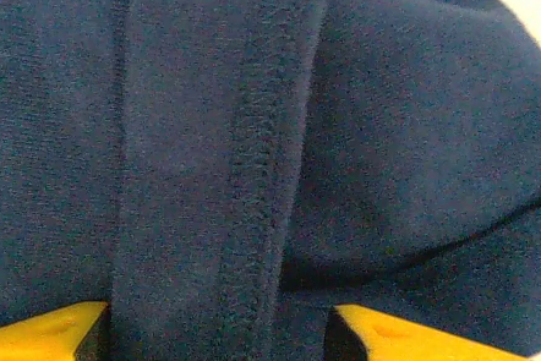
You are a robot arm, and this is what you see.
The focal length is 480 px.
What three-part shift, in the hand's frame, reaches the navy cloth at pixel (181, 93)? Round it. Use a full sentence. Seen from the gripper's frame, the fingertips reach the navy cloth by moving 0 inches left, 2 inches up and 0 inches forward.
